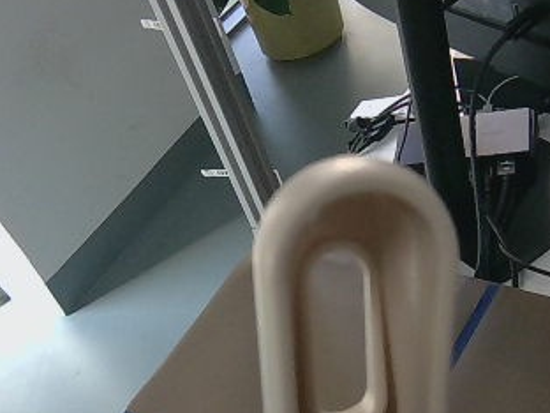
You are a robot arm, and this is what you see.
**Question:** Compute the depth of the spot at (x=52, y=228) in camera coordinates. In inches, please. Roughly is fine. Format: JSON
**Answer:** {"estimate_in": 80}

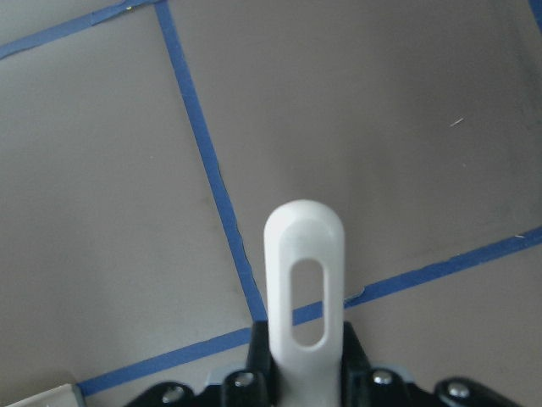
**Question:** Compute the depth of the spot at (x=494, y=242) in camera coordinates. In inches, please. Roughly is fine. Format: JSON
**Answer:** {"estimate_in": 10}

